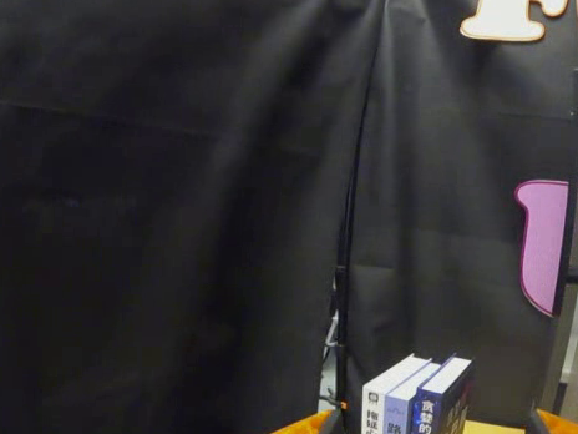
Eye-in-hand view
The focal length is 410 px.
[INFO] farther from camera (the surface at (126, 130) vs the surface at (411, 122)): The surface at (411, 122)
[INFO] farther from viewpoint the surface at (513, 363) vs the surface at (160, 339): The surface at (513, 363)
[INFO] the surface at (262, 64) camera depth: 22.8 in
[INFO] camera-to-surface at (148, 20) distance: 17.3 in
[INFO] estimated depth of the surface at (198, 289): 22.5 in
[INFO] straight-line distance the surface at (513, 363) to the surface at (262, 64): 30.1 in
[INFO] d(the surface at (126, 130), the surface at (148, 20)): 6.3 in
